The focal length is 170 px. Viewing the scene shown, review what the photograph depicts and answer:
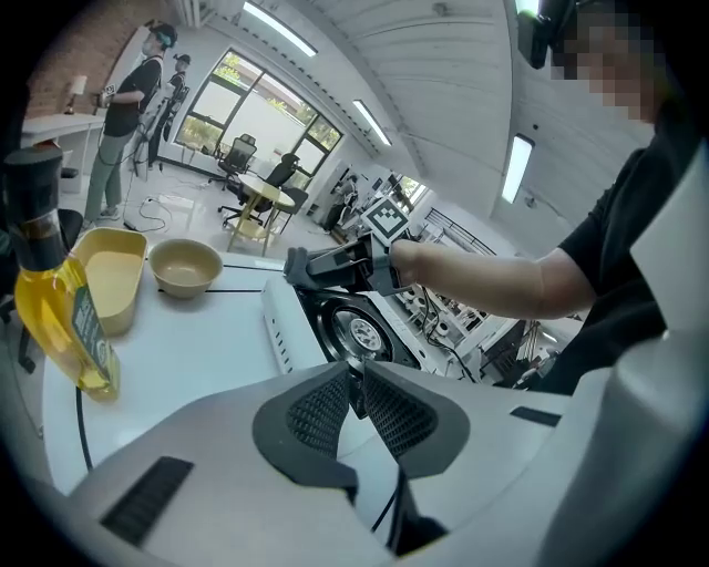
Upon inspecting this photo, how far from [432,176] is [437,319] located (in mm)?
3669

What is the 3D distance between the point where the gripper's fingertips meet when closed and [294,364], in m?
0.12

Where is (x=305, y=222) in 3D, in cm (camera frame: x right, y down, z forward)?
(-131.4, -154.0, 410.6)

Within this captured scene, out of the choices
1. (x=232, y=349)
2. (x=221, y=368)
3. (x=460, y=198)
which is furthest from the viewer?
(x=460, y=198)

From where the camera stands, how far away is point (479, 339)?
3.10 metres

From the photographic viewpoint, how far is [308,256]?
10.66 inches

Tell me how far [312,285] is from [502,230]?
14.766 ft

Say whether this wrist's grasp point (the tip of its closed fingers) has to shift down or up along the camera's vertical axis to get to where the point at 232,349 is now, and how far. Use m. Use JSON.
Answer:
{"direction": "down", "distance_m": 0.042}

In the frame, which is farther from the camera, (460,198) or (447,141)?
(460,198)

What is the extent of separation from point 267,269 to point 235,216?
2130 millimetres

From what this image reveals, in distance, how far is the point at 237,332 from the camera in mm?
217

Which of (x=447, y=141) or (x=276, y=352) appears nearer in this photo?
(x=276, y=352)

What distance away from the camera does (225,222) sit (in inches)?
69.28

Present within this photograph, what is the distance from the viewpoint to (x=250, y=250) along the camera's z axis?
5.893 ft

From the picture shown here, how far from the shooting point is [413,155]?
3239 millimetres

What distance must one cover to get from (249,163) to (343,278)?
4.76m

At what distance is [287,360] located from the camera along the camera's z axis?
0.645ft

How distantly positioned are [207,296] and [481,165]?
367.0 cm

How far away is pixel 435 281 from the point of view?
0.27 meters

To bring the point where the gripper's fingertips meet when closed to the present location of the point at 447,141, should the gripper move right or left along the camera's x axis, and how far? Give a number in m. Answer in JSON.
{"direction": "right", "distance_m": 1.578}

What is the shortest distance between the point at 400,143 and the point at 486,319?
4542mm

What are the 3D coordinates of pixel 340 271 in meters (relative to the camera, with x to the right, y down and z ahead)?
(-0.025, -0.015, 0.271)

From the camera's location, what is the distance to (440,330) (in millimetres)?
3267

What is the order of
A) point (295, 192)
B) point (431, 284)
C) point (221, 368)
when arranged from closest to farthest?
point (221, 368) < point (431, 284) < point (295, 192)

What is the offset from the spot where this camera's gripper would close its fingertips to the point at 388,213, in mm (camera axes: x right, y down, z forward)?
(45, -164, 147)

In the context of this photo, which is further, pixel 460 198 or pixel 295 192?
pixel 460 198

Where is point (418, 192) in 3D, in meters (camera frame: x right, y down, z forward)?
(2.214, -3.174, 5.334)
